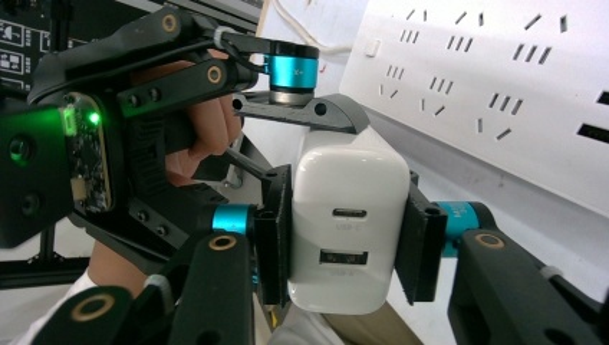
Input: What's the 3D distance the power strip @ (501, 92) to the spot at pixel (55, 127)? In centimetres, please.
Output: 18.8 centimeters or so.
Input: What's the 3D distance the spot at pixel (445, 81) to the spot at pixel (203, 217)? In centimetres, please.
Output: 16.2 centimeters or so.
Input: What's the 3D distance the spot at pixel (479, 184) to the spot at pixel (193, 321)? In centimetres, please.
Output: 18.7 centimeters or so.
Input: What's the 3D distance the spot at pixel (259, 112) to the spot at pixel (117, 207)? In centimetres, please.
Output: 6.7 centimeters or so.
Input: farther from camera: the spot at pixel (479, 184) than the power strip @ (501, 92)? Return a boolean.
Output: True
Input: Which has the larger depth value, the spot at pixel (203, 217) or the spot at pixel (445, 81)?
Output: The spot at pixel (445, 81) is the farther one.
Input: What is the depth value of the spot at pixel (117, 207)? In centimetres, please.
Output: Close to 10.7 centimeters.
